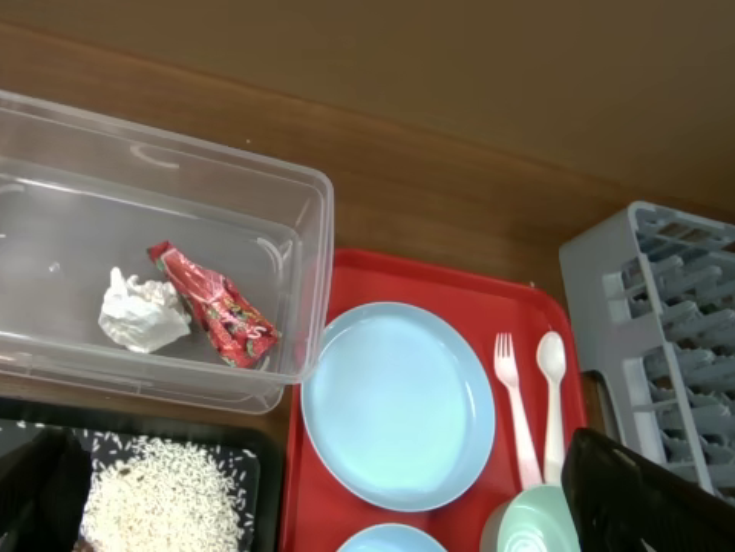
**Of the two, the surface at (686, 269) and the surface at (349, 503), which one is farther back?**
surface at (686, 269)

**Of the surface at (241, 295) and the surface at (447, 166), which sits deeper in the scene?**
surface at (447, 166)

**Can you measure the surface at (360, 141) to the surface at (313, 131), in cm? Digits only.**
5.9

